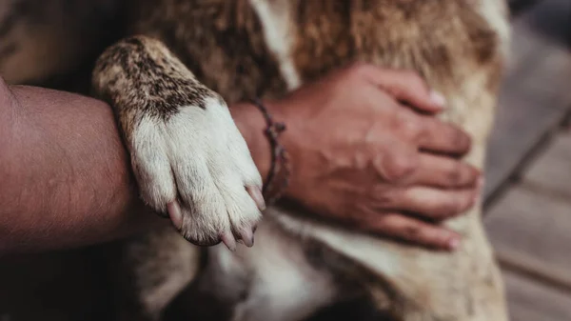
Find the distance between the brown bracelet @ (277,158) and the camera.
approximately 758 mm
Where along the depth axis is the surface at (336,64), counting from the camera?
approximately 836 mm
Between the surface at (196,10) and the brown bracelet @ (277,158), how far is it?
approximately 128 mm
